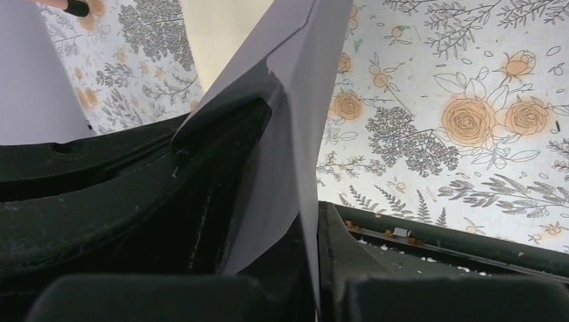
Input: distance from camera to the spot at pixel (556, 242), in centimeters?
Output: Estimated at 28.2 cm.
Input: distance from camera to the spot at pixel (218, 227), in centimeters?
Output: Estimated at 14.7 cm.
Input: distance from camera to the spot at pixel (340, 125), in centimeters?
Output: Estimated at 36.1 cm.
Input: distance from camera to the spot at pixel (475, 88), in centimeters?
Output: Estimated at 26.9 cm.
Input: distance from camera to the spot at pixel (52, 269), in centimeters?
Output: Estimated at 8.7 cm.
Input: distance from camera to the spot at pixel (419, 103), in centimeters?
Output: Estimated at 30.1 cm.
